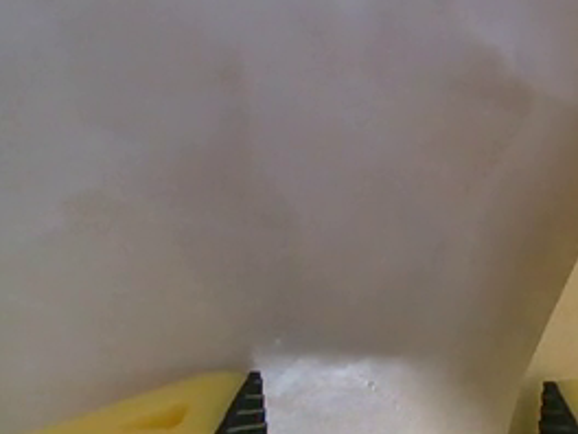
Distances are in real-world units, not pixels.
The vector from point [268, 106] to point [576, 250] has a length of 0.042 m.
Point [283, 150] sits 0.088 m from the camera.
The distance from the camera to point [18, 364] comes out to 0.093 m.
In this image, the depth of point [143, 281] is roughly 0.092 m.
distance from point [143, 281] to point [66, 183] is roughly 0.013 m
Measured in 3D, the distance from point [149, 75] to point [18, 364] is 0.033 m.
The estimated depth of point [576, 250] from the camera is 0.100 m.
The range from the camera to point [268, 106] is 0.086 m.
